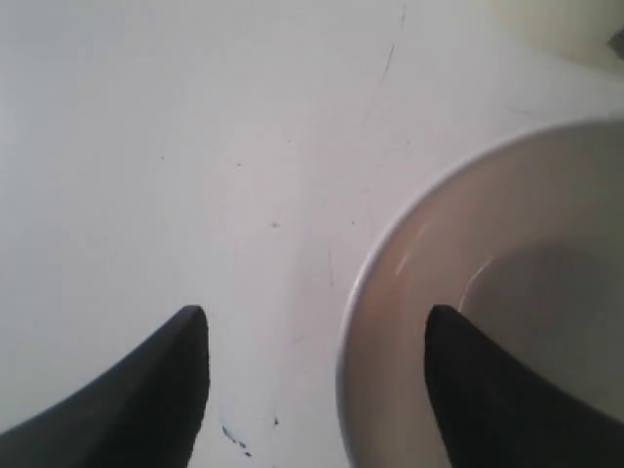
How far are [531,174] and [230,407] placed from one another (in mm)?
133

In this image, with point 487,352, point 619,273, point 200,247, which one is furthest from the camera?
point 200,247

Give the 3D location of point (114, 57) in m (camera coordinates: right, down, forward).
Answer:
(-0.076, -0.060, 0.188)

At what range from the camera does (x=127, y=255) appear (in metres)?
0.186

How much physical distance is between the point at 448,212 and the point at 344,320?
0.052 meters

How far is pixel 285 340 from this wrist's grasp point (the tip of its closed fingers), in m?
0.058

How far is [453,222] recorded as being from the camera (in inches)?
6.26

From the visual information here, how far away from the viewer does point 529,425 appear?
0.069 meters

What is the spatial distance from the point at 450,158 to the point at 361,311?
0.061 metres

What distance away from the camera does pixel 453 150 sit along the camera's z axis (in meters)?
0.163

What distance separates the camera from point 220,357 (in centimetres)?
17.9

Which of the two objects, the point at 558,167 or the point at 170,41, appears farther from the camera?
the point at 170,41

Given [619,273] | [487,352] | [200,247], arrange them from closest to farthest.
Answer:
[487,352] < [619,273] < [200,247]

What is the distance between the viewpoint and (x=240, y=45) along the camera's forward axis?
17.8cm

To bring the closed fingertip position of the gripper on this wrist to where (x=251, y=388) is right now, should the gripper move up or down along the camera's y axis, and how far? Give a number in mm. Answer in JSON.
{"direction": "down", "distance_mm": 33}

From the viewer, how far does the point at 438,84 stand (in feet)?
0.538

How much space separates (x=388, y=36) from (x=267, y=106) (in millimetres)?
49

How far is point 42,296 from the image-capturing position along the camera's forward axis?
0.193m

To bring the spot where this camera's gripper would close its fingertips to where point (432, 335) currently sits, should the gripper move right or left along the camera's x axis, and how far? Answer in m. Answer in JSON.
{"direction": "right", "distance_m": 0.027}

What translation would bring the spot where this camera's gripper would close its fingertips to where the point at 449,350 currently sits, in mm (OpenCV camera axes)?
(27, -3, -20)

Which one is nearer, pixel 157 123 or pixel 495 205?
pixel 495 205

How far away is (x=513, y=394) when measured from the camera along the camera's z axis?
0.078 metres

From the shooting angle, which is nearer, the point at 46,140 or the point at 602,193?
the point at 602,193

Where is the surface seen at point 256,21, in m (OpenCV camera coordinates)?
(-0.020, -0.070, 0.176)

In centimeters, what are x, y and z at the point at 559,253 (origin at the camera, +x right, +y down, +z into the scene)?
(7.8, 1.3, 15.2)

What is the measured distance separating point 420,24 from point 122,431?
150mm
